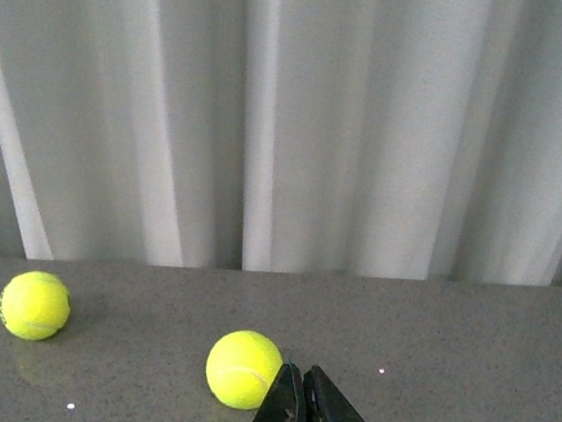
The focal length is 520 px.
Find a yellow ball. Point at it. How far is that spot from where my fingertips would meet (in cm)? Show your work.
Where the fingertips would meet: at (288, 379), depth ≈ 10.0 cm
Yellow ball: at (34, 303), depth ≈ 50.0 cm
Ahead = object depth - fingertip depth = 50.0 - 10.0 = 40.0 cm
Right of the fingertips ≈ -21.7 cm
Down from the fingertips ≈ 1.6 cm
Total distance = sqrt(ahead^2 + right^2 + down^2) = sqrt(40.0^2 + (-21.7)^2 + 1.6^2) = 45.5 cm
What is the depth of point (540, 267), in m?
0.63
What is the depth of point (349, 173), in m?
0.60
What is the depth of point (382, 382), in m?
0.49
